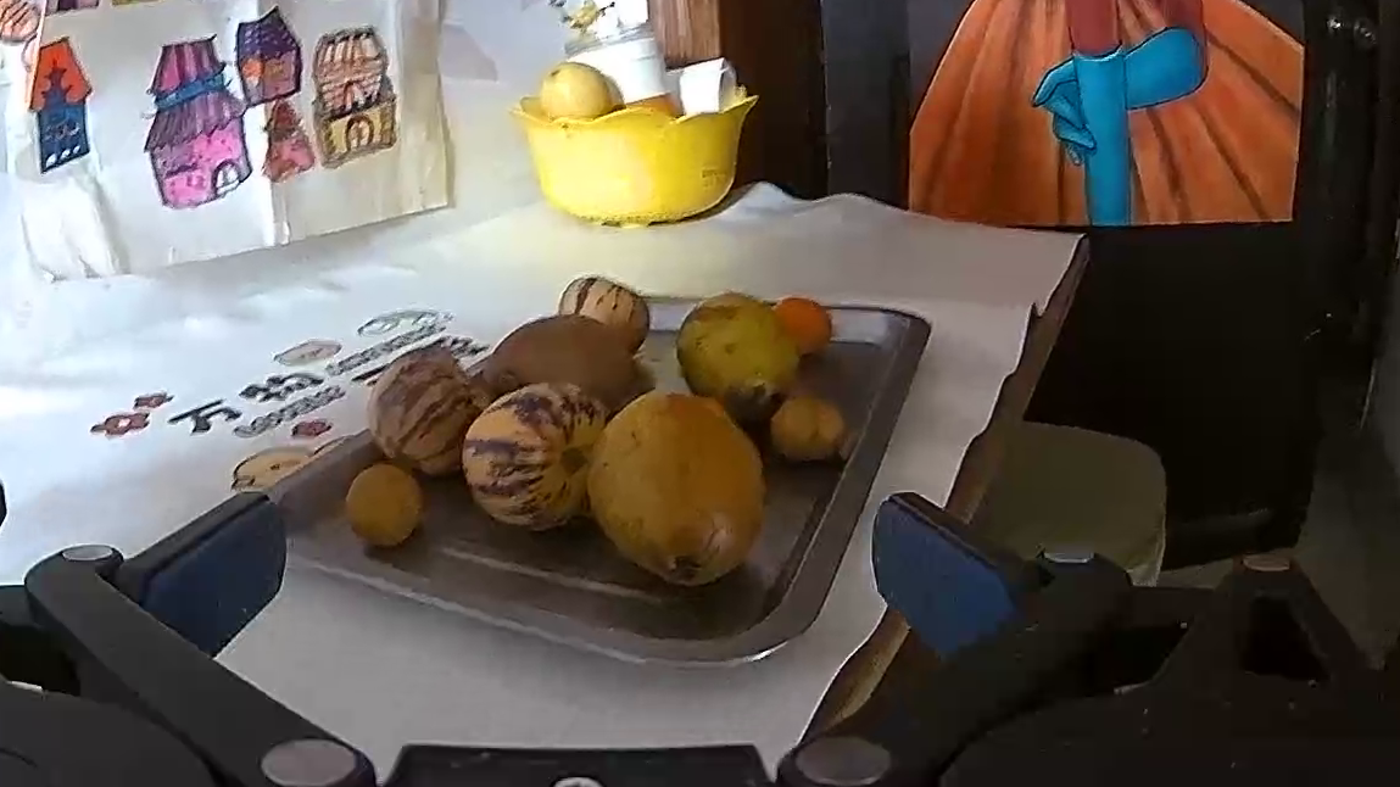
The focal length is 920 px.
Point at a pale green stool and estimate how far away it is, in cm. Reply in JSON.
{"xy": [1071, 489], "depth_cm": 74.6}
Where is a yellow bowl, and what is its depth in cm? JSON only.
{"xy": [639, 165], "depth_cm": 70.0}
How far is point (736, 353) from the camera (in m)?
0.355
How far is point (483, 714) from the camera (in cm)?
22.0
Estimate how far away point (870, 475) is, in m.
0.293
